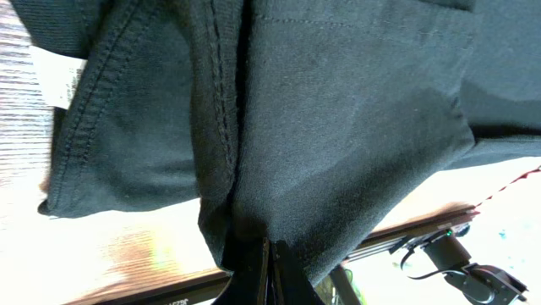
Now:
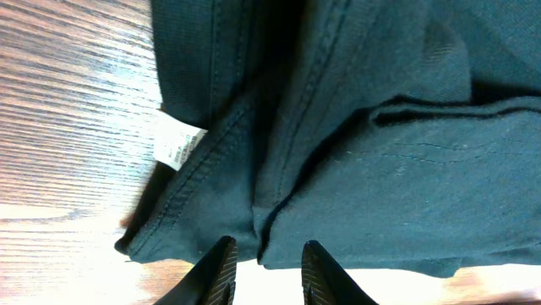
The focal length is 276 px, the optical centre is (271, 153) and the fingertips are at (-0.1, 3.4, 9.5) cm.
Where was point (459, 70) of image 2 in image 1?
out of view
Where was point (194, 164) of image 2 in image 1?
[84, 96]
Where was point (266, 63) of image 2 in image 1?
out of view
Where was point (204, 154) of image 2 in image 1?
[90, 84]
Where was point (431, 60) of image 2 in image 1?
out of view
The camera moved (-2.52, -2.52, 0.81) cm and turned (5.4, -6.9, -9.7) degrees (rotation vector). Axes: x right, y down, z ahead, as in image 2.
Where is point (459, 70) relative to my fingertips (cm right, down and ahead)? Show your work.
Match in image 1: out of view, so can't triangulate
Depth ≈ 9.9 cm
Right of the camera = (x - centre x) × depth / focal length = (459 - 271) × 9.9 / 276 = 6.7 cm
Down from the camera = (y - centre y) × depth / focal length = (70 - 153) × 9.9 / 276 = -3.0 cm
From the fingertips = (right, down, depth) - fingertips = (6.7, -3.0, 9.9) - (-0.1, 3.4, 9.5) = (6.8, -6.4, 0.4) cm
Would closing now pinch that exact spot? no
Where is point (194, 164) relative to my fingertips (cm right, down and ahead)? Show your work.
Match in image 1: (84, 96)
Lens distortion: small
Corrected for the turn = (84, 96) rotated by (-5.4, 6.9, 9.7) degrees = (141, 100)
Parallax in y = 100 - 164 = -64 px
Pixels from centre = 100 - 153 = -53 px
Depth = (focal length × move down - pixels from centre × move ahead) / parallax = (276 × (-2.52) - (-53) × 0.81) / (-64) = (-695.52 - (-42.93)) / (-64) = -652.59 / (-64) = 10.2 cm
Right of the camera = (x - centre x) × depth / focal length = (194 - 271) × 10.2 / 276 = -2.8 cm
Down from the camera = (y - centre y) × depth / focal length = (164 - 153) × 10.2 / 276 = 0.4 cm
From the fingertips = (right, down, depth) - fingertips = (-2.8, 0.4, 10.2) - (-0.1, 3.4, 9.5) = (-2.7, -3.0, 0.7) cm
Would closing now pinch that exact spot? no
